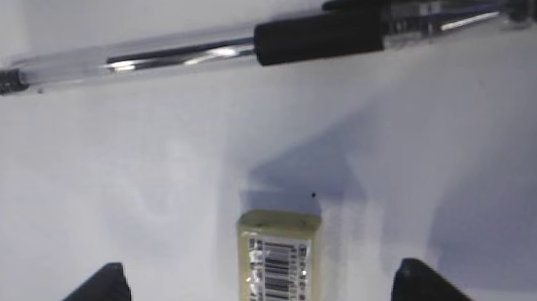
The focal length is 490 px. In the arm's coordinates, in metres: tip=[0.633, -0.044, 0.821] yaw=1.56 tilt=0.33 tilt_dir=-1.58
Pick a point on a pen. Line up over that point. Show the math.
Pen: at (280, 38)
Spot straight below the gripper: (271, 248)
Error right in the picture: about -0.002 m
Error up in the picture: about 0.054 m
Picture right, in the arm's axes = (cos(yaw), sin(yaw)) = (cos(1.56), sin(1.56)) = (0.011, 1.000)
Picture up, in the arm's axes = (-sin(yaw), cos(yaw)) = (-1.000, 0.011)
Move = error right * picture right + error up * picture up = -0.002 * (0.011, 1.000) + 0.054 * (-1.000, 0.011) = (-0.054, -0.001) m
Goal = tip + move = (0.633, -0.044) + (-0.054, -0.001) = (0.579, -0.045) m
Length of the move = sqrt((-0.054)^2 + (-0.001)^2) = 0.054 m
Lined up before moving (within 0.02 m)? 0.054 >= 0.02, so no
